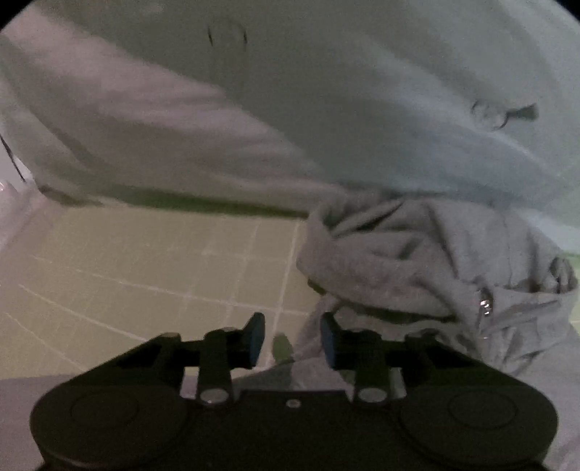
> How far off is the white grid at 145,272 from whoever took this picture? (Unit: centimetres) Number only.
21.7
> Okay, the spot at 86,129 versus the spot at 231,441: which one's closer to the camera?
spot at 231,441
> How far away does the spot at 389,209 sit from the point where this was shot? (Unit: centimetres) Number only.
18.8
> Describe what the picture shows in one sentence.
A crumpled grey garment lies on a beige surface marked with pale lines, with a pale fabric behind it and a black gripper at the bottom edge.
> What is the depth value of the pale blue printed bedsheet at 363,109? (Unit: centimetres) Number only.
15.4
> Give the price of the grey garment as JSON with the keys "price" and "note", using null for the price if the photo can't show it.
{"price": null, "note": "The price can't be told from the photo."}
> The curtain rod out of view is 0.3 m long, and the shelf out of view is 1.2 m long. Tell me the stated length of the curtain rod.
The curtain rod is stated to be 0.3 m long.
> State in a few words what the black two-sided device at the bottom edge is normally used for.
Gripping and picking up objects.
